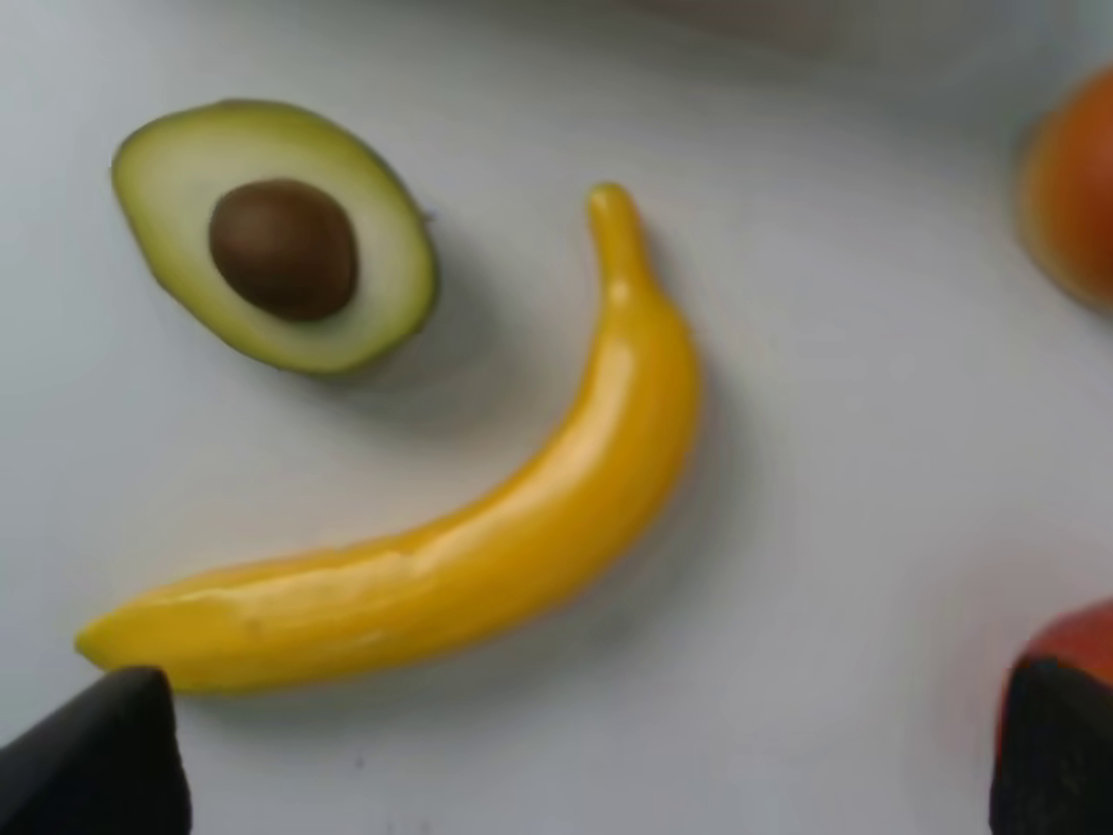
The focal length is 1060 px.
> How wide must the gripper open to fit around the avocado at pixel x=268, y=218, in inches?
approx. 2.4 inches
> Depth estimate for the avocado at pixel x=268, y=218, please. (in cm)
approx. 24.4 centimeters
